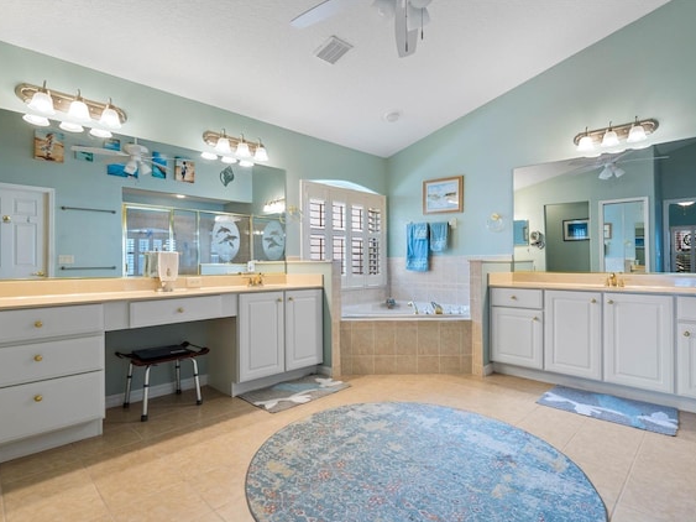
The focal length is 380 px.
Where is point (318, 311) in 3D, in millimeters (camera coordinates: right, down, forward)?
(-270, 463, 3546)

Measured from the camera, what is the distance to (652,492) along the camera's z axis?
1705mm

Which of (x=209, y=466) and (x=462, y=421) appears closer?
(x=209, y=466)

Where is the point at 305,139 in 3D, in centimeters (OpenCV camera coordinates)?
(-47, -138, 436)

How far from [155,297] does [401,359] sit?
7.11 ft

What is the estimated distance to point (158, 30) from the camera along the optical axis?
2612 millimetres

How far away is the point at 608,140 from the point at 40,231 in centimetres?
453

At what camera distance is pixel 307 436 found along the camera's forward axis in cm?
233

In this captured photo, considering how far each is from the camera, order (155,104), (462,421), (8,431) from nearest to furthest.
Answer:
1. (8,431)
2. (462,421)
3. (155,104)

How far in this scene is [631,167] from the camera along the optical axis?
3.28 metres

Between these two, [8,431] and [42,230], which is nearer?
[8,431]

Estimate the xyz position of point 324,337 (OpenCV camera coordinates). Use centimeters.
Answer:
(-22, 71, 359)

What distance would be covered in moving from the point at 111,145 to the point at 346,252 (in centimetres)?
280

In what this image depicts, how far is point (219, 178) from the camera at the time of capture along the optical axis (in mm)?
3495

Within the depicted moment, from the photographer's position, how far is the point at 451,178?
4.71m

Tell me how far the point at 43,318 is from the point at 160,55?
196cm

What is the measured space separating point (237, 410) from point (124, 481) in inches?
37.0

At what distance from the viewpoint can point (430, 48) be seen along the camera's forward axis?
328 cm

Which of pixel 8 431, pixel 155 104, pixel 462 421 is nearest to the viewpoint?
pixel 8 431

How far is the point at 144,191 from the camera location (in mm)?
2979

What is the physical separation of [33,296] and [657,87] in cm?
496

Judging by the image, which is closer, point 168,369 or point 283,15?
point 283,15

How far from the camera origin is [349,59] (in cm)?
330
